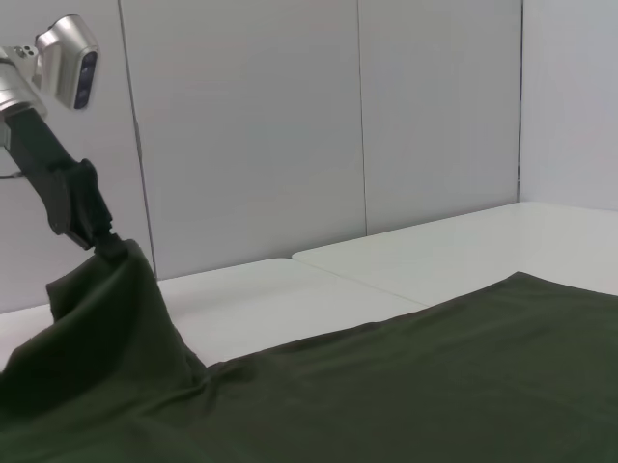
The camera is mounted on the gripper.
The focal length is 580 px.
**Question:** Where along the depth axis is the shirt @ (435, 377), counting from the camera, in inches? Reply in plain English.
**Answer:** It's roughly 20 inches from the lens.

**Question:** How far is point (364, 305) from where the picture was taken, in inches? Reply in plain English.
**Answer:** 27 inches, roughly.

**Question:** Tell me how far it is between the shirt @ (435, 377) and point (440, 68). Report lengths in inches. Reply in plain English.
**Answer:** ~30 inches

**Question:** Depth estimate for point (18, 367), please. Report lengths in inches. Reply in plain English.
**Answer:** 19 inches or so.

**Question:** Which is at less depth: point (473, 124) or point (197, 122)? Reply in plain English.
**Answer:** Point (197, 122) is the nearer one.

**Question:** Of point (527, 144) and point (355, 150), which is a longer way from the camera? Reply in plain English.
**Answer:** It's point (527, 144).

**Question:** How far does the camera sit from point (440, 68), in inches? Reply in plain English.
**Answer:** Depth: 43 inches.

